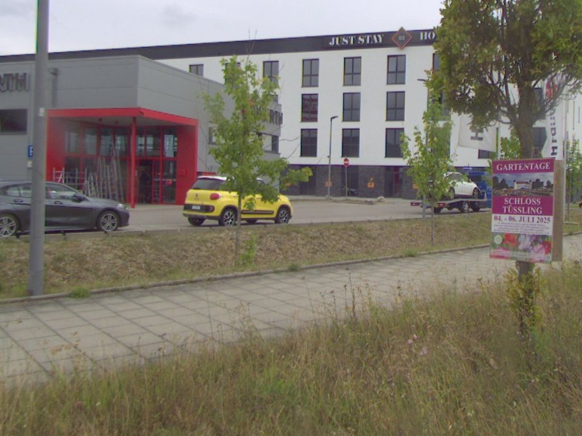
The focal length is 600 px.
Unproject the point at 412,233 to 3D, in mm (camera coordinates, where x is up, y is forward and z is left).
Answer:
(-592, 22958, -4696)

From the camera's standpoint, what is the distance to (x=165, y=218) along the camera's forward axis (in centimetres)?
2180

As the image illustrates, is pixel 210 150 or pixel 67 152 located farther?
pixel 67 152

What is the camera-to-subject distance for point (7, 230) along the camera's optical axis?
602 inches

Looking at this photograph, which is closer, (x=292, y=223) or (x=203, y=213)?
(x=203, y=213)

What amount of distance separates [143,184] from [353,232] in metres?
16.1

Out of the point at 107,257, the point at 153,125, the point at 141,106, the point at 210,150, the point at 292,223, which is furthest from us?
the point at 153,125

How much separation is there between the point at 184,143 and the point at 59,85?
21.0 feet

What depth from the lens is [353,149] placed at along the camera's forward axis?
54443 millimetres

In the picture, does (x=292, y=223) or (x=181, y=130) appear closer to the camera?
(x=292, y=223)

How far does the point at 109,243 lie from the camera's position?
15504 mm

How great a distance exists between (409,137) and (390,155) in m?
34.0

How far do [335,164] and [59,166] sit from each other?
97.9 feet

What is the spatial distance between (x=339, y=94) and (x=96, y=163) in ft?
92.7

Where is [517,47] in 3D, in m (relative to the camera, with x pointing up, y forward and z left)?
(1.44, 5.07, -1.98)

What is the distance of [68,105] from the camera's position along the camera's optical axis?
28.7 metres

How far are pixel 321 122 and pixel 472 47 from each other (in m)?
50.8

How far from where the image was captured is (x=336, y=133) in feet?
179

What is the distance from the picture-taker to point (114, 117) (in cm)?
2887

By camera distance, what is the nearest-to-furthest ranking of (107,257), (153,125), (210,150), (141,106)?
1. (210,150)
2. (107,257)
3. (141,106)
4. (153,125)

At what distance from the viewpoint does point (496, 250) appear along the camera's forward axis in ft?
17.4

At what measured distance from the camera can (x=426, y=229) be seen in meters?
23.9

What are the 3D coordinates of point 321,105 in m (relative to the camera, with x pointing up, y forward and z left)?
(10.03, 54.98, -2.88)
